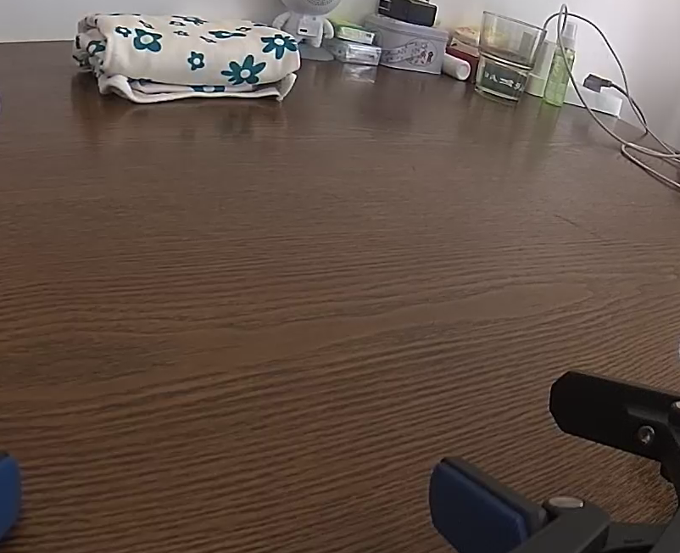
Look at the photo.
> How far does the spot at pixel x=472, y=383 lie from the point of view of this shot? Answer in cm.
Approx. 23.4 cm.
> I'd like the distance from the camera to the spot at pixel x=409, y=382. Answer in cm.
Approx. 22.7 cm.
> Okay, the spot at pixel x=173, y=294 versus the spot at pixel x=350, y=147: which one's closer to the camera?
The spot at pixel x=173, y=294.
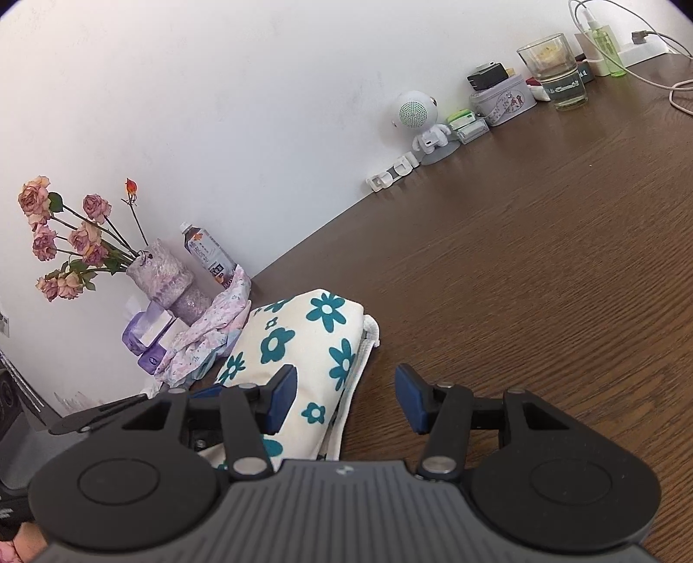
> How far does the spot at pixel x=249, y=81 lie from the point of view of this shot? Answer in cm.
Approx. 52.9 cm.
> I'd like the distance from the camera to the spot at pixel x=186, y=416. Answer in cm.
Approx. 7.3 cm.
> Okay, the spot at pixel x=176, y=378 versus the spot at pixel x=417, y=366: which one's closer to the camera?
The spot at pixel x=417, y=366.
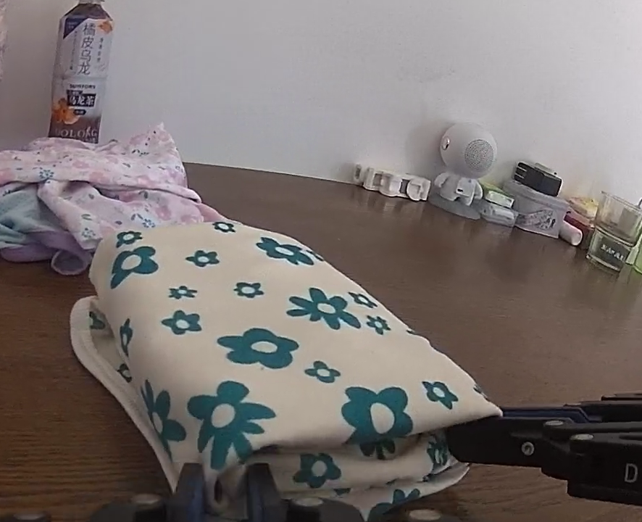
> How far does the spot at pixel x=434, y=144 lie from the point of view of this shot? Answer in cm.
Approx. 80.1 cm.
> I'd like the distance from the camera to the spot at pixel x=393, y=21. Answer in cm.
Approx. 70.5 cm.
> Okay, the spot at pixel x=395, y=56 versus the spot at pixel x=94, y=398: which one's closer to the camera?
The spot at pixel x=94, y=398.
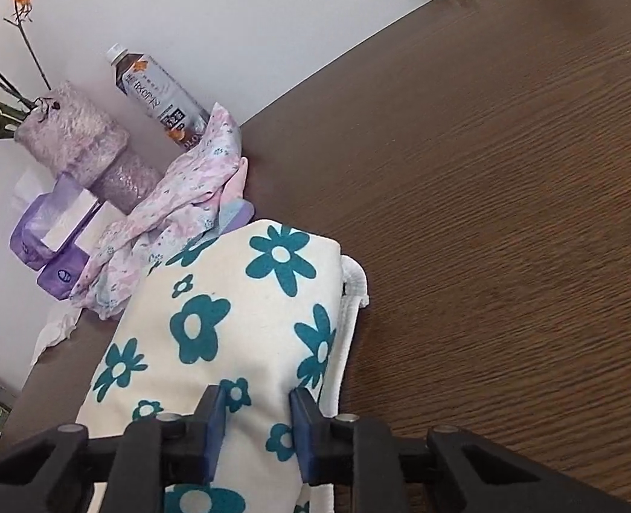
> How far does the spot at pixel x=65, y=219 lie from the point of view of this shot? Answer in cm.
Approx. 51.5 cm.
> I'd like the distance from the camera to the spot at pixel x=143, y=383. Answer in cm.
Approx. 15.8 cm.
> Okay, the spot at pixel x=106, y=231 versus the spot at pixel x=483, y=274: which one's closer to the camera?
The spot at pixel x=483, y=274.
